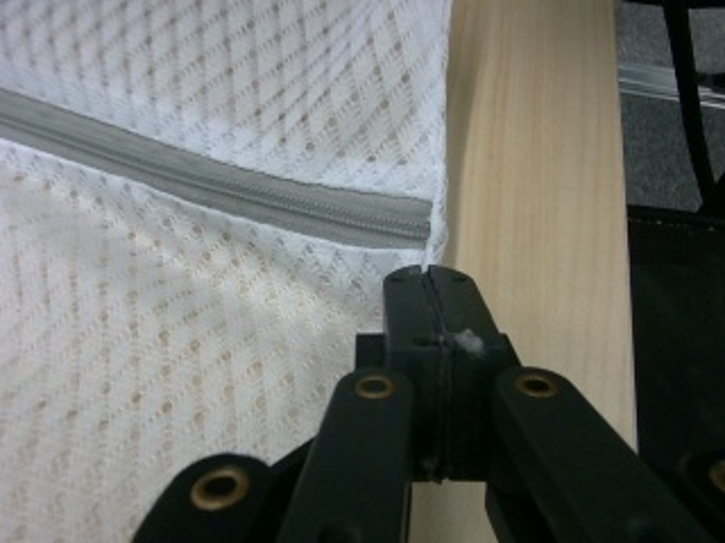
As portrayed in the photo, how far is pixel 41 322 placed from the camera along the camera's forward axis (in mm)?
120

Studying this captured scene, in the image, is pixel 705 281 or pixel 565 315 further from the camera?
pixel 705 281

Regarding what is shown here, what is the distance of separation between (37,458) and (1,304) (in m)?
0.041

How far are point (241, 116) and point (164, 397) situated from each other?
0.267 ft

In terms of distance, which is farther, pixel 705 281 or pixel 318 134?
pixel 705 281

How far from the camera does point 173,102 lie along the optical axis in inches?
5.81

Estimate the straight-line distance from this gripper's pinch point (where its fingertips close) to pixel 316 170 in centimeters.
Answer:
4.6

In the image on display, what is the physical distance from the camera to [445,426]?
74 mm

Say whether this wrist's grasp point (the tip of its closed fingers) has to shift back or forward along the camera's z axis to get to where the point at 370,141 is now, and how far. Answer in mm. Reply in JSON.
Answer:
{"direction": "forward", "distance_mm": 26}

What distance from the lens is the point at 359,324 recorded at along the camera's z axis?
0.105 meters

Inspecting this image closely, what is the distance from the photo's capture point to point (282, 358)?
10.0cm

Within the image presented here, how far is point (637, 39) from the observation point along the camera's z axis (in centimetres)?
103.3

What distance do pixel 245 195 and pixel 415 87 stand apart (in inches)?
2.31

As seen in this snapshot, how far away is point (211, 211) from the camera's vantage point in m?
0.133

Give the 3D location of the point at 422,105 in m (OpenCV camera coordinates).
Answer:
(0.017, -0.048, 0.140)

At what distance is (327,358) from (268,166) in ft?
0.197

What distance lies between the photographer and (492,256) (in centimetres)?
12.7

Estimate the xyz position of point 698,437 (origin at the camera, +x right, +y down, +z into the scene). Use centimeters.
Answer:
(10.6, 5.2, 14.8)

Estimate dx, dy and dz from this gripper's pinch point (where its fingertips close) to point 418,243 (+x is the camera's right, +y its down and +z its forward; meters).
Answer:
(-0.002, -0.014, 0.001)

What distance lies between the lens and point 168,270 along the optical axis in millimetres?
128

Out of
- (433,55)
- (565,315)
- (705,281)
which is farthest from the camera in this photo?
(705,281)

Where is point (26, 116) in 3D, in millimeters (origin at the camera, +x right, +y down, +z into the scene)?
(-99, -46, 149)

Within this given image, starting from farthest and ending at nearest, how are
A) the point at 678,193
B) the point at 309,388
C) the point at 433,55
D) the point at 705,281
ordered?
the point at 678,193, the point at 705,281, the point at 433,55, the point at 309,388

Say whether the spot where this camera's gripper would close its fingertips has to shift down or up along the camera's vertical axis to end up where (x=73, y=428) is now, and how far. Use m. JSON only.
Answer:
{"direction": "down", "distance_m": 0.026}

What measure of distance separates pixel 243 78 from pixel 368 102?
3.8 cm

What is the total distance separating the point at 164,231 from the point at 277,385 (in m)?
0.058

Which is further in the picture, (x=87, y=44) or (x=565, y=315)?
(x=87, y=44)
